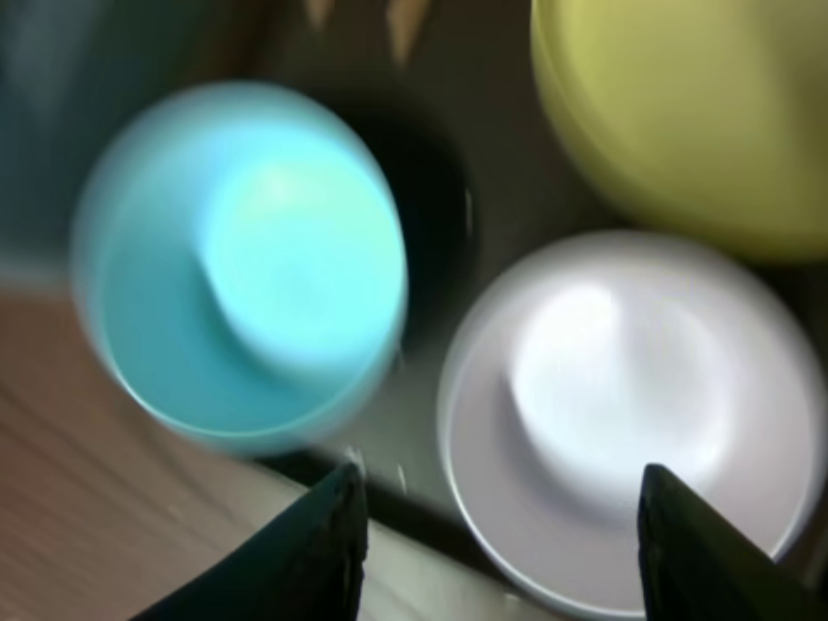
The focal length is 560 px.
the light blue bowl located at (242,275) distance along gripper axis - 16 centimeters
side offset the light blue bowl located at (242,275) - left 12 centimeters
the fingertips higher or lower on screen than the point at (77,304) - lower
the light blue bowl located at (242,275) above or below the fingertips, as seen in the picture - above
